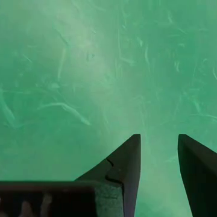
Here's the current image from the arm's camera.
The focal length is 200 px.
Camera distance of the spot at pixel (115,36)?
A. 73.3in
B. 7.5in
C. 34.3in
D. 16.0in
B
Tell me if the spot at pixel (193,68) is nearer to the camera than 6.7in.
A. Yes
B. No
B
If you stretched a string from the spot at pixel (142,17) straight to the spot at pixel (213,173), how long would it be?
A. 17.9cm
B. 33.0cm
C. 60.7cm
A
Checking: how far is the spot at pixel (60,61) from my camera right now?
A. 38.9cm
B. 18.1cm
B
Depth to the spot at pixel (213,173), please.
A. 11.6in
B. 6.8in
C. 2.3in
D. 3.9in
C
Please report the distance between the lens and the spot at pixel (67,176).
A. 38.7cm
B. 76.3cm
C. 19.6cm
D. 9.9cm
C
